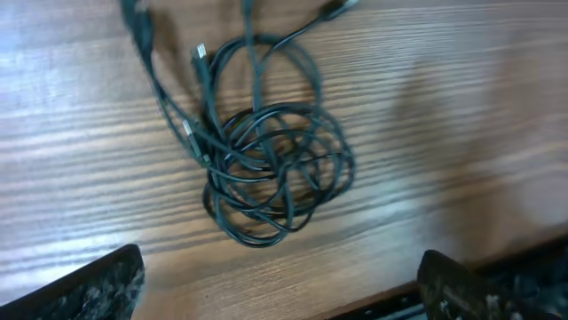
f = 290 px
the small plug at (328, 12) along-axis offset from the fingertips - 165 mm
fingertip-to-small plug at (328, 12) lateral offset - right: 33 mm
